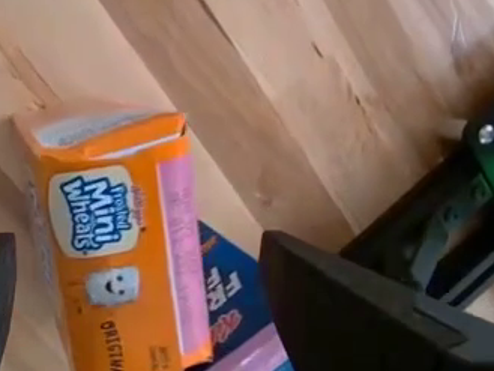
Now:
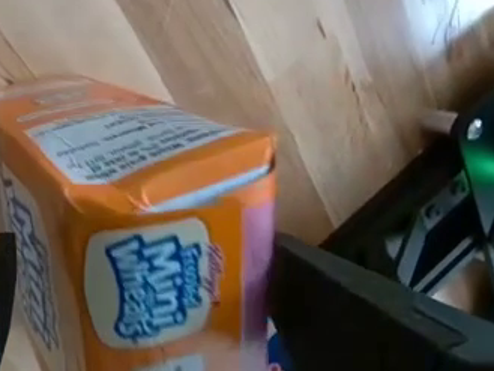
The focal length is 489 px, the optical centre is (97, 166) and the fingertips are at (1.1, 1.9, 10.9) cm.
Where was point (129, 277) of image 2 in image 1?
[77, 206]
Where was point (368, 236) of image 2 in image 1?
[385, 240]
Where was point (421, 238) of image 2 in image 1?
[440, 240]
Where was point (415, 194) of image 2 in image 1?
[430, 198]
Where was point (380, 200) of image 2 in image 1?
[398, 205]
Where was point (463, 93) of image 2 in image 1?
[477, 103]
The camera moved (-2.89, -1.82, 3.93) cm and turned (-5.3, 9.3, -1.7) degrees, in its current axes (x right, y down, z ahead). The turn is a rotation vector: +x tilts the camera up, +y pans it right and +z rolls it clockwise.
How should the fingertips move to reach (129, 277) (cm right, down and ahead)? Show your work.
In image 1: (77, 206)
Lens distortion: small
Without the rotation = (77, 206) rotated by (5.3, -9.3, 1.7) degrees = (-4, 159)
Parallax in x = -4 − 129 = -133 px
Pixels from centre = -4 − 97 = -101 px
Depth = (focal length × move right − pixels from centre × move ahead) / parallax = (489 × (-2.89) − (-101) × 3.93) / (-133) = (-1413.21 − (-396.93)) / (-133) = -1016.28 / (-133) = 7.6 cm
Right of the camera = (x − centre x) × depth / focal length = (129 − 97) × 7.6 / 489 = 0.5 cm
Down from the camera = (y − centre y) × depth / focal length = (277 − 166) × 7.6 / 489 = 1.7 cm
Offset = (right, down, depth) − fingertips = (0.5, 1.7, 7.6) − (1.1, 1.9, 10.9) = (-0.6, -0.2, -3.3) cm
Between the fingers? maybe
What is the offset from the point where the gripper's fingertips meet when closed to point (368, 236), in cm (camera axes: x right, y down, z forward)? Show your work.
In image 1: (385, 240)
Lens distortion: small
Without the rotation = (385, 240) rotated by (5.3, -9.3, 1.7) degrees = (283, 197)
Parallax in x = 283 − 368 = -85 px
Pixels from centre = 283 − 97 = 186 px
Depth = (focal length × move right − pixels from centre × move ahead) / parallax = (489 × (-2.89) − 186 × 3.93) / (-85) = (-1413.21 − 730.98) / (-85) = -2144.19 / (-85) = 25.2 cm
Right of the camera = (x − centre x) × depth / focal length = (368 − 97) × 25.2 / 489 = 14.0 cm
Down from the camera = (y − centre y) × depth / focal length = (236 − 166) × 25.2 / 489 = 3.6 cm
Offset = (right, down, depth) − fingertips = (14.0, 3.6, 25.2) − (1.1, 1.9, 10.9) = (12.9, 1.7, 14.3) cm
Between the fingers? no
